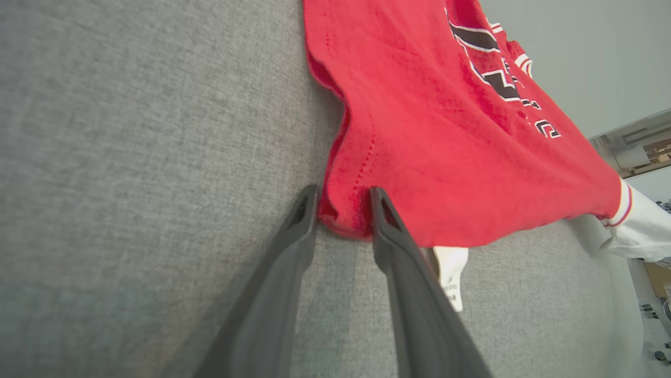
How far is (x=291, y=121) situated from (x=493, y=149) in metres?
0.146

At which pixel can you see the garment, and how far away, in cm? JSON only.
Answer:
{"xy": [446, 131], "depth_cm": 15.6}

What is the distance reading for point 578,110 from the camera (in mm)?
836

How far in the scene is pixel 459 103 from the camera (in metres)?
0.162

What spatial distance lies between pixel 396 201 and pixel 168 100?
9.5cm

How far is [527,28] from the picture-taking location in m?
0.618

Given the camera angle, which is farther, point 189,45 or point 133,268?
point 189,45

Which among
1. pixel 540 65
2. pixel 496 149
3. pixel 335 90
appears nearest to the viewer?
pixel 335 90

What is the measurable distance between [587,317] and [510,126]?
18.9 cm

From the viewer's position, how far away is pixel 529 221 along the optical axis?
6.79 inches

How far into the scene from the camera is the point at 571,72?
2.345 feet

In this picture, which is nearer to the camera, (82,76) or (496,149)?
(82,76)

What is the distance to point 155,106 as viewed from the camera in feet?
0.240

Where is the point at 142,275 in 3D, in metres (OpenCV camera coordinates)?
(-0.048, 0.024, 0.063)

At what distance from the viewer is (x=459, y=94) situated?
163mm

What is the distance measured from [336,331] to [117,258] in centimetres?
6.9

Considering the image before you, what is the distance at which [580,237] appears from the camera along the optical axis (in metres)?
0.250

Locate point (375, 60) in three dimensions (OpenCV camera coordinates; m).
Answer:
(0.022, -0.067, 0.140)
